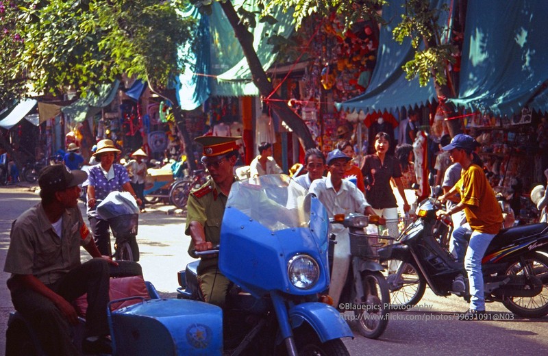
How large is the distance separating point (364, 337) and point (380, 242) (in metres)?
0.89

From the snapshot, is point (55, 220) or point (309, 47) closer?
point (55, 220)

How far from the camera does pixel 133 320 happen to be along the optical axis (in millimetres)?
4793

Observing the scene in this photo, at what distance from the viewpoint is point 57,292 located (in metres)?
5.18

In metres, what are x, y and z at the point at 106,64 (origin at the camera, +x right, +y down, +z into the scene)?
(-4.12, -2.81, 20.55)

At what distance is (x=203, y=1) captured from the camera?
14062 millimetres

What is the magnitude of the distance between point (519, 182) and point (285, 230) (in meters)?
7.94

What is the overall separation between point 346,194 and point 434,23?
4982 millimetres

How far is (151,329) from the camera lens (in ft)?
15.3

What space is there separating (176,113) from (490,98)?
13261 millimetres

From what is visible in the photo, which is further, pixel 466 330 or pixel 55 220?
pixel 466 330

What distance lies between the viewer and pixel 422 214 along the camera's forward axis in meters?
8.47

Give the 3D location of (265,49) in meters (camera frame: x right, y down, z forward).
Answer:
(-0.18, -2.75, 17.89)

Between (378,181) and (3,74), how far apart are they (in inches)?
769

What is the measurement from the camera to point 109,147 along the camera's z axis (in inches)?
421

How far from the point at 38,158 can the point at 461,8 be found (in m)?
34.8

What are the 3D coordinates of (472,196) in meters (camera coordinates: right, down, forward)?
(1.89, 0.18, 7.93)

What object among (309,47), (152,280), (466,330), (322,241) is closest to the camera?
(322,241)

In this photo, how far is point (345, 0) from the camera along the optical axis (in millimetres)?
12766

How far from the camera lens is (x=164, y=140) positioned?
2816cm

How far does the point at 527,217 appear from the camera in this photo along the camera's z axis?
1169 centimetres

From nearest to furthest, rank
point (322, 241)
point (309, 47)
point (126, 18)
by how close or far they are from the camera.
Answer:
point (322, 241)
point (309, 47)
point (126, 18)

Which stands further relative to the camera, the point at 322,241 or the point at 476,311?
the point at 476,311
